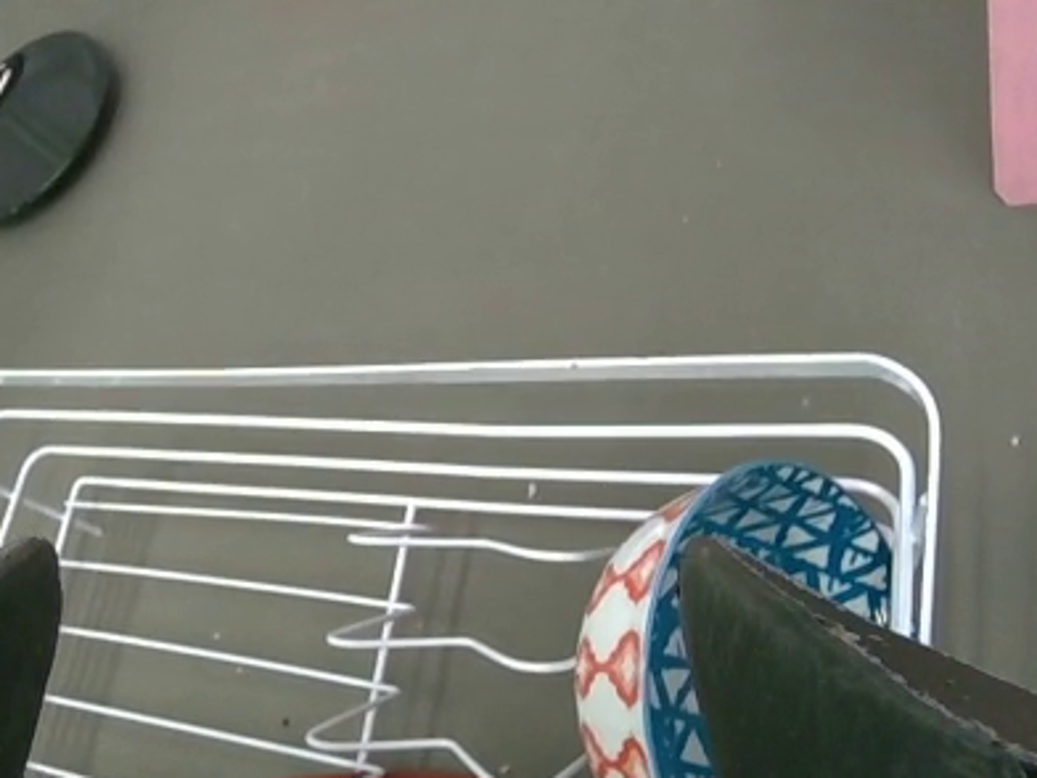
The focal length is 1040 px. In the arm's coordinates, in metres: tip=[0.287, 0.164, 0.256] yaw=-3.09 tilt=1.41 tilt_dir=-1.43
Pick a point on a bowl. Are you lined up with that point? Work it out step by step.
Bowl: at (617, 670)
Spot straight below the gripper: (613, 726)
Offset right in the image ≈ 0.004 m
Offset up in the image ≈ 0.012 m
Image right, in the arm's axes = (cos(yaw), sin(yaw)) = (cos(-3.09), sin(-3.09)) = (-0.999, -0.052)
Image up, in the arm's axes = (-sin(yaw), cos(yaw)) = (0.052, -0.999)
Move = offset right * image right + offset up * image up = 0.004 * (-0.999, -0.052) + 0.012 * (0.052, -0.999) = (-0.003, -0.012) m
Goal = tip + move = (0.287, 0.164) + (-0.003, -0.012) = (0.284, 0.152) m
Distance to move = sqrt((-0.003)^2 + (-0.012)^2) = 0.012 m
Lined up (within 0.02 m)? 0.012 < 0.02, so yes
